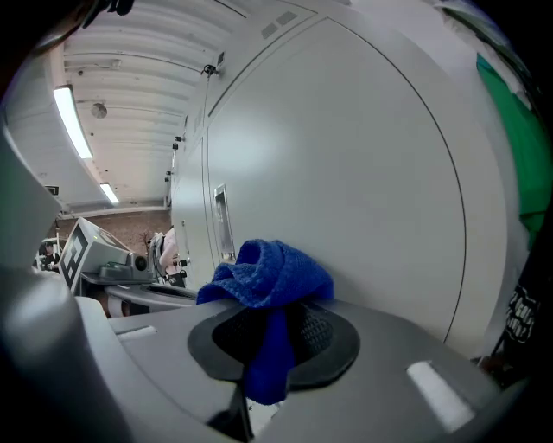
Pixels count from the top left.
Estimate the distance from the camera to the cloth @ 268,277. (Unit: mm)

Depth: 72 mm.

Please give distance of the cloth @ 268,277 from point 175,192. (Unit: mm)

Somewhere around 617 mm.

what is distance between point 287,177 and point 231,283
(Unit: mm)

Around 86 mm.

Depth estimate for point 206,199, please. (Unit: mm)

213 mm.

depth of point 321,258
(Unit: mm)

The depth is 85 mm.

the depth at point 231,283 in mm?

That's 78 mm.

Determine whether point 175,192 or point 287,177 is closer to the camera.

It looks like point 287,177 is nearer.

